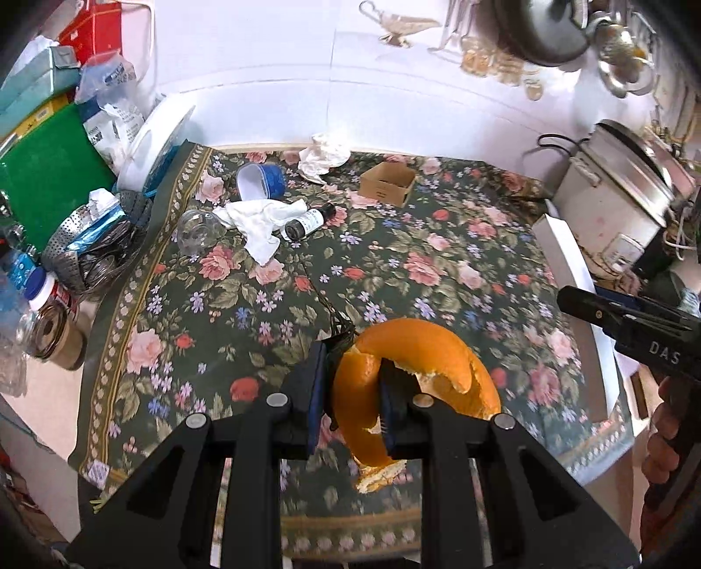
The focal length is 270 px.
Is point 323,83 less than 900 millimeters away from where the picture was taken? Return JSON. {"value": true}
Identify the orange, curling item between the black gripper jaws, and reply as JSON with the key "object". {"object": "orange peel"}
Less than 200 millimeters from the camera: is that where the white wipe located at 259,223 is? Return JSON. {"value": false}
Can you tell if the floral tablecloth located at 394,272 is closer to the camera than the crumpled tissue located at 322,158? Return JSON. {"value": true}
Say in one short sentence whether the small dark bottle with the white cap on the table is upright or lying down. The bottle is lying on its side.
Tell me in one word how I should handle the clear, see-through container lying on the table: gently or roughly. Gently
